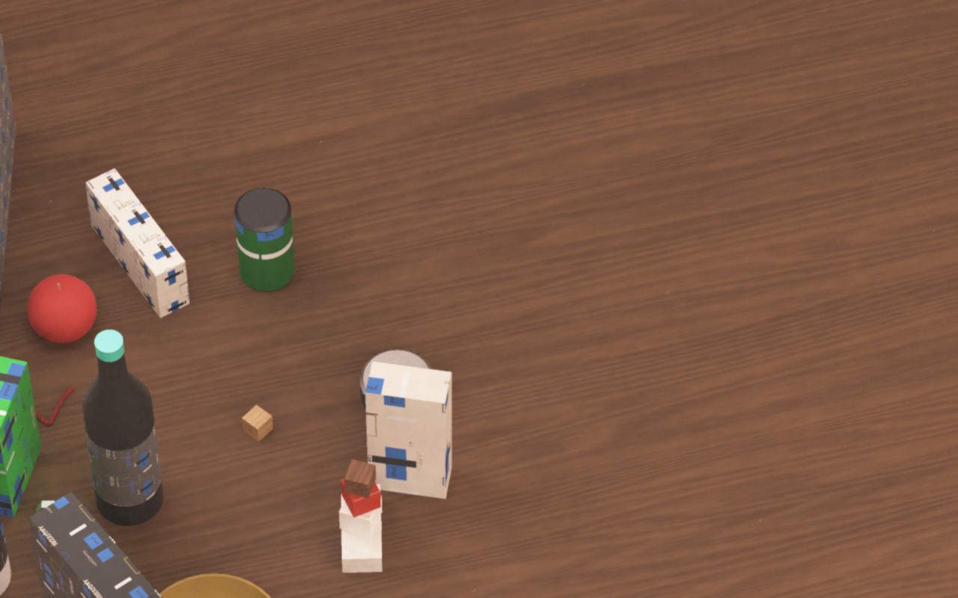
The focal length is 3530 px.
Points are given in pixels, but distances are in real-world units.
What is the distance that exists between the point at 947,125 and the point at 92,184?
1046mm

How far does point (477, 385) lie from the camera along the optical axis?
4.085 m

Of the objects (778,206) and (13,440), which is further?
(778,206)

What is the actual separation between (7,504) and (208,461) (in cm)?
23.4

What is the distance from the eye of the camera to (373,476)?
3867mm

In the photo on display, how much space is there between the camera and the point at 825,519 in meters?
3.976

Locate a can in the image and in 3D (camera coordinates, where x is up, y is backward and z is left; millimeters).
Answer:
(264, 239), at (69, -4080, 248)

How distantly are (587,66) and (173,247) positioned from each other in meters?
0.608

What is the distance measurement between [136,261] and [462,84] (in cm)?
50.2

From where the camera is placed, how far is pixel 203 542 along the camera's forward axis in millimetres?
3953

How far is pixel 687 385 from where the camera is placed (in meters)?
4.086

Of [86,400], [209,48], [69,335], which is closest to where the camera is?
[86,400]

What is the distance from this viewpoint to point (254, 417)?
402.6 centimetres

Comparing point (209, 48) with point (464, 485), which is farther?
point (209, 48)

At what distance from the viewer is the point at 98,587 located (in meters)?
3.563

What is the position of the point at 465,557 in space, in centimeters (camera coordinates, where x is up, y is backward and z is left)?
(-28.9, -394.3, 1.5)

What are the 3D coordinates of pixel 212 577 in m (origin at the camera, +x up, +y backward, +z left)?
(-0.306, -3.876, 0.293)

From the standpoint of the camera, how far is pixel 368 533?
3917 mm
